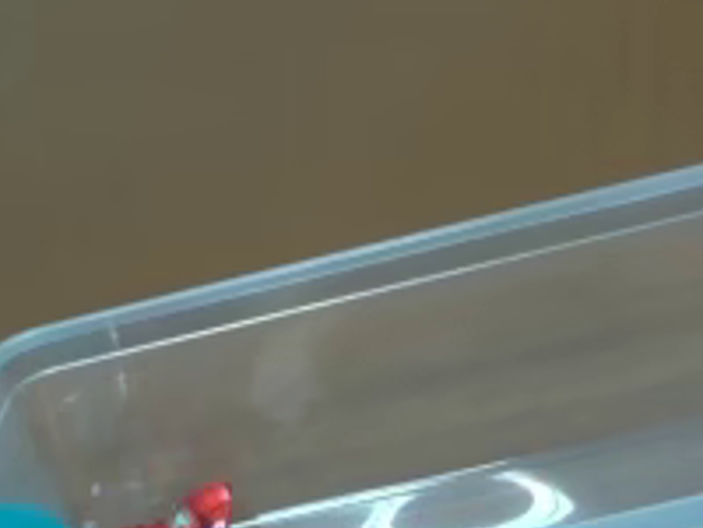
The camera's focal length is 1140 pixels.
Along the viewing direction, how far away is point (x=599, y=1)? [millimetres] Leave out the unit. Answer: 597
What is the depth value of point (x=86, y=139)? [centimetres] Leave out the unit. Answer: 58.7
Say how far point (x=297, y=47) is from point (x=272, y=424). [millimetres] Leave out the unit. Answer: 222
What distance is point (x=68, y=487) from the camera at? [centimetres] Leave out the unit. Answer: 42.8
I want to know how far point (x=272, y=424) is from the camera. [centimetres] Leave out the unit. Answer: 44.4
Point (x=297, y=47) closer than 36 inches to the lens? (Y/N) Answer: Y
